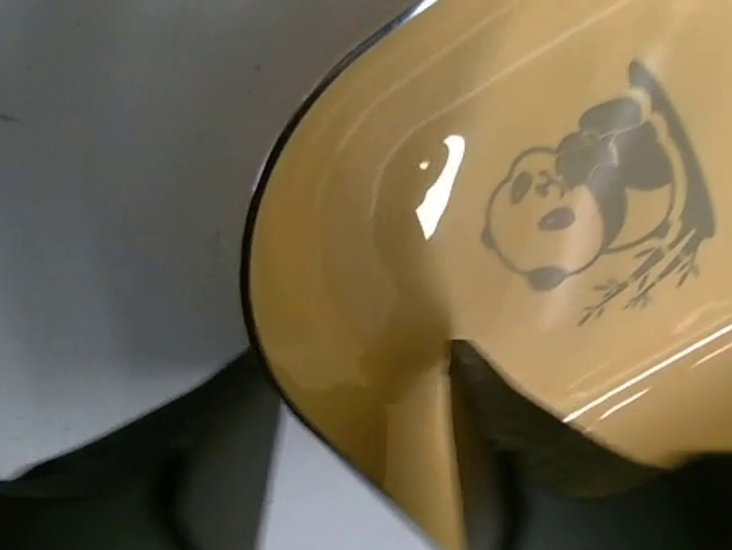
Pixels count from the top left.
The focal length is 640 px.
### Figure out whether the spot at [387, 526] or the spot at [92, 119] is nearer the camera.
The spot at [92, 119].

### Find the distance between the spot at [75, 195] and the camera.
0.127 metres.

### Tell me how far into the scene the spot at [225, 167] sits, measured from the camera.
0.129 metres.

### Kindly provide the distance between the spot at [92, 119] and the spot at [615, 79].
0.103 metres.

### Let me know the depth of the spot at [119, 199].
0.129 metres.

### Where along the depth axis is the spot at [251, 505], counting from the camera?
0.117 metres.

